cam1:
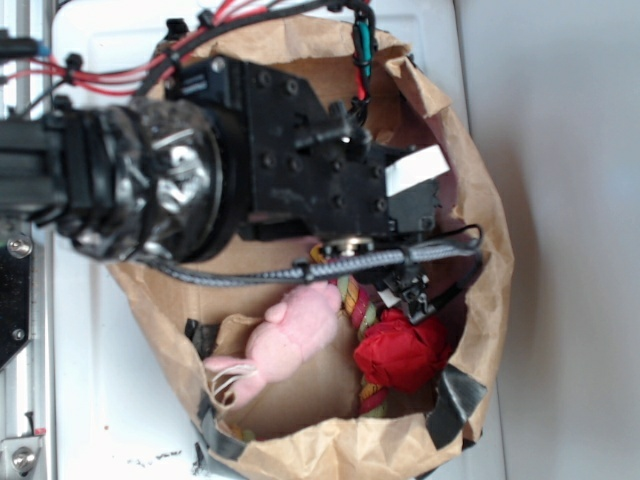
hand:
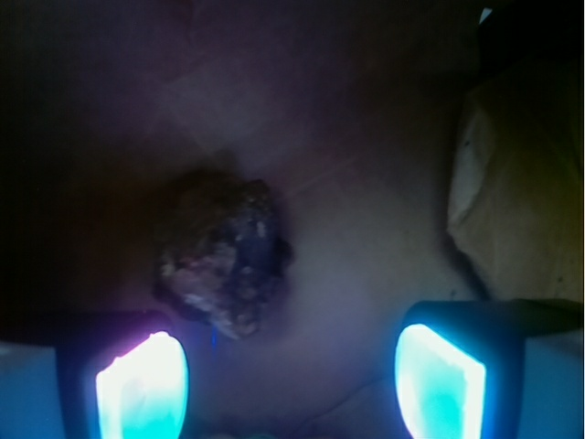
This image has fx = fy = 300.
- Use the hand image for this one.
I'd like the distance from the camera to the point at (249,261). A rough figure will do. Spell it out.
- sixty-eight millimetres
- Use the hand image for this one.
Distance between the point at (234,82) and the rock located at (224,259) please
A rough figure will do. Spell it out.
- fifty-four millimetres
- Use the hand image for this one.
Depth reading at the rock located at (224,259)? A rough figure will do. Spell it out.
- sixty-four millimetres
